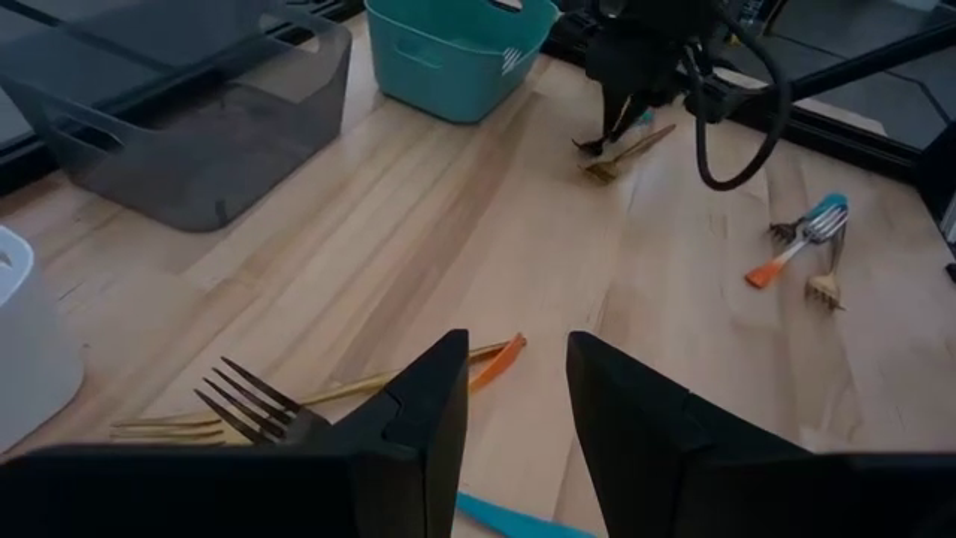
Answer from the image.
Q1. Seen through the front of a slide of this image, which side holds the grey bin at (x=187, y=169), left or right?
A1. Left.

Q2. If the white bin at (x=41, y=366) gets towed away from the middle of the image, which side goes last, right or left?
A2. Right.

